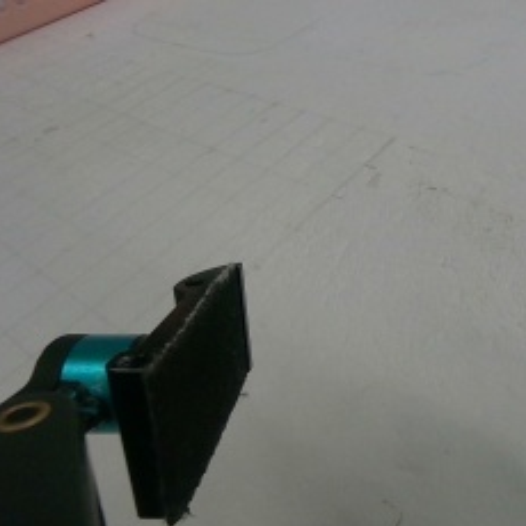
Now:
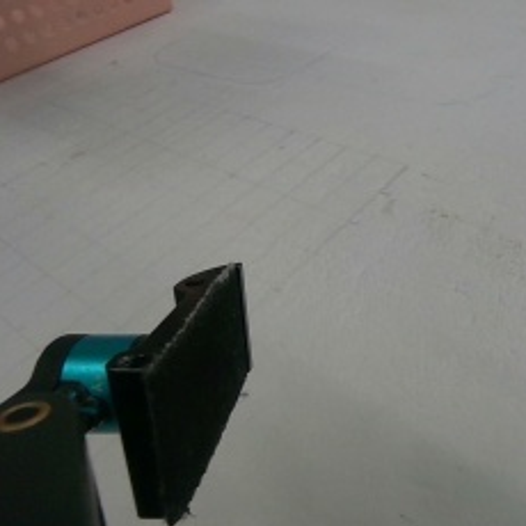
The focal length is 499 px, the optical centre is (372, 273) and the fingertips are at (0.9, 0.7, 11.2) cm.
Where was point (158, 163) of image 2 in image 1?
[135, 138]
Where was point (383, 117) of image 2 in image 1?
[369, 88]
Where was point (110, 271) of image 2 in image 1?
[83, 249]
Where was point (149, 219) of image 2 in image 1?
[124, 195]
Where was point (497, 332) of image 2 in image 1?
[486, 309]
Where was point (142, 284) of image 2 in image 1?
[116, 263]
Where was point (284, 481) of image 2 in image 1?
[265, 467]
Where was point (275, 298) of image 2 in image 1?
[254, 276]
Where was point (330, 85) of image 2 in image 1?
[315, 56]
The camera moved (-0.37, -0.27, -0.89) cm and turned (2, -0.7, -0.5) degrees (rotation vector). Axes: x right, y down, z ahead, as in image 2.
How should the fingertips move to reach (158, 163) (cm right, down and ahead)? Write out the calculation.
In image 1: (135, 138)
Lens distortion: small, but the shift is too small to rely on once the turn is undone
Depth ≈ 27.6 cm
Right of the camera = (x − centre x) × depth ÷ focal length = (158 − 372) × 27.6 ÷ 499 = -11.8 cm
Down from the camera = (y − centre y) × depth ÷ focal length = (163 − 273) × 27.6 ÷ 499 = -6.1 cm
From the fingertips = (right, down, depth) − fingertips = (-11.8, -6.1, 27.6) − (0.9, 0.7, 11.2) = (-12.7, -6.8, 16.4) cm
Between the fingers? no
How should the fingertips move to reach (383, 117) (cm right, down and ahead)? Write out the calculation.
In image 1: (369, 88)
Lens distortion: small
With the camera's turn undone = (369, 88) rotated by (-2, 0.7, 0.5) degrees = (377, 108)
Shift in y = 108 − 117 = -9 px, too small to triangulate
Depth ≈ 28.4 cm
Right of the camera = (x − centre x) × depth ÷ focal length = (383 − 372) × 28.4 ÷ 499 = 0.6 cm
Down from the camera = (y − centre y) × depth ÷ focal length = (117 − 273) × 28.4 ÷ 499 = -8.9 cm
From the fingertips = (right, down, depth) − fingertips = (0.6, -8.9, 28.4) − (0.9, 0.7, 11.2) = (-0.3, -9.6, 17.2) cm
Between the fingers? no
